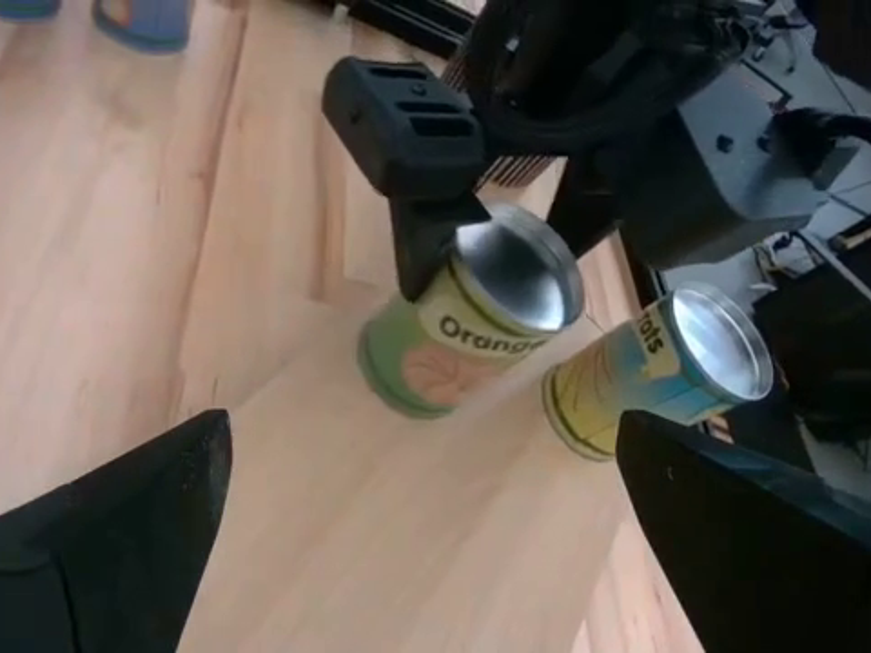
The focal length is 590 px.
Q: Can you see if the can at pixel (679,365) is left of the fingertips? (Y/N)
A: N
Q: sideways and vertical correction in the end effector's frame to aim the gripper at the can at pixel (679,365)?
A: 13.8 centimeters right, 6.2 centimeters down
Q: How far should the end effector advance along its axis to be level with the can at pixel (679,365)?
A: about 16.9 centimeters
